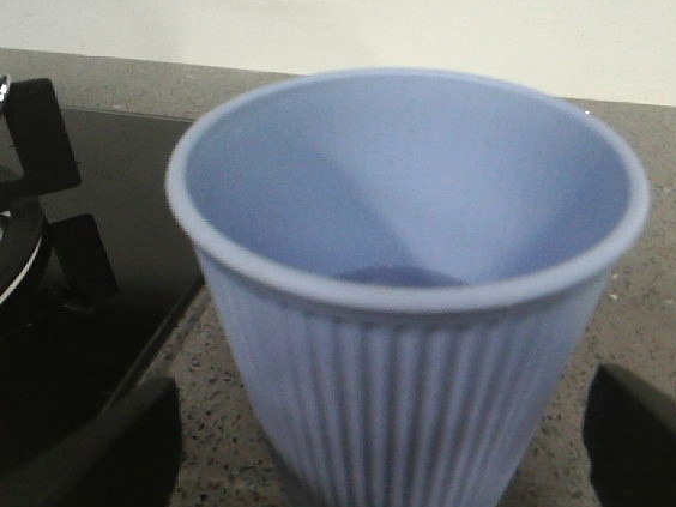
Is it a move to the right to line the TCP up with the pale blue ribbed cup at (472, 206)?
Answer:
Yes.
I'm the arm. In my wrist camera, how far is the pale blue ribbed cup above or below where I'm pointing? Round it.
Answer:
Up 3 cm.
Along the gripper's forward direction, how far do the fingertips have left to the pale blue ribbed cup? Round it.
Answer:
5 cm.
